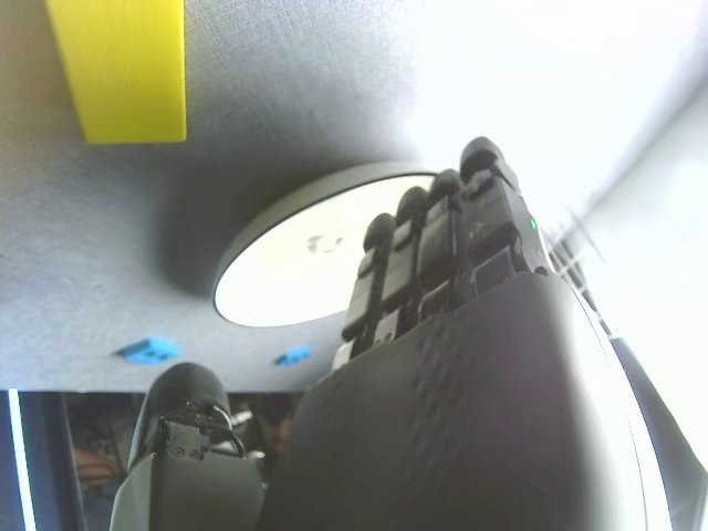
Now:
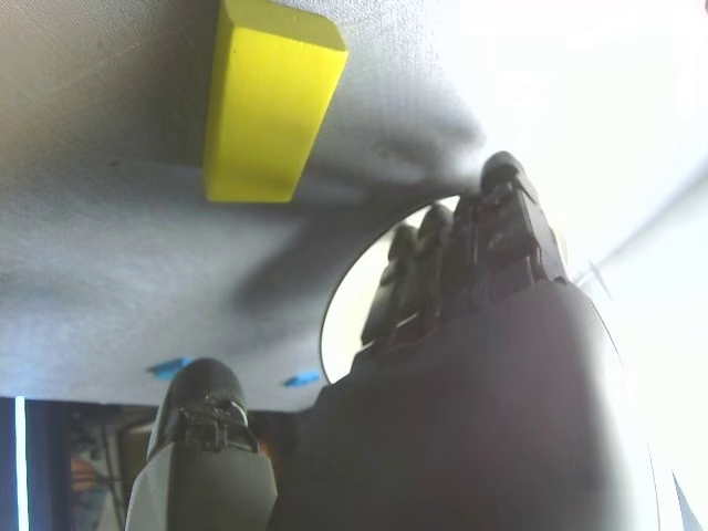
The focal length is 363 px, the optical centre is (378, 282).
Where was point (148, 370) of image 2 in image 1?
[116, 353]
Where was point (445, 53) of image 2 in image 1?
out of view
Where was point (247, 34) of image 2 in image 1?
out of view
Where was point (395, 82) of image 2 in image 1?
out of view
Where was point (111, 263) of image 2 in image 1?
[24, 233]
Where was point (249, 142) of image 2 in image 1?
[105, 64]
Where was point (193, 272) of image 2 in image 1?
[120, 239]
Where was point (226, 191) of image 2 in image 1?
[104, 131]
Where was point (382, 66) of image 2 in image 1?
out of view
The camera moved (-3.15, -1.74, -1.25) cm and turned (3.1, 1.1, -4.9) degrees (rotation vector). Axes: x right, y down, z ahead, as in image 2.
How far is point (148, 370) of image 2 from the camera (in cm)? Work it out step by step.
Same point in image 1: (116, 353)
Lens distortion: small
Corrected for the turn = (116, 353) rotated by (-3.1, -1.1, 4.9) degrees = (96, 351)
Disparity in x = 96 - 148 = -52 px
Pixels from centre = 96 - 378 = -282 px
Depth = (focal length * move right - pixels from centre * move ahead) / disparity = (363 * (-3.15) - (-282) * (-1.25)) / (-52) = (-1143.45 - 352.5) / (-52) = -1495.95 / (-52) = 28.8 cm
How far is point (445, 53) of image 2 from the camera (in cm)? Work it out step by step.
Same point in image 1: out of view, so can't triangulate
Estimated depth ~ 12.8 cm
